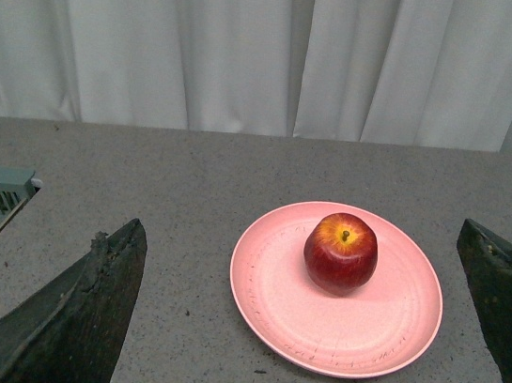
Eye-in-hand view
[request] What width must the gripper clear to close on the apple?
A. 83.1 cm
B. 38.6 cm
C. 8.3 cm
D. 17.9 cm
[reply] C.
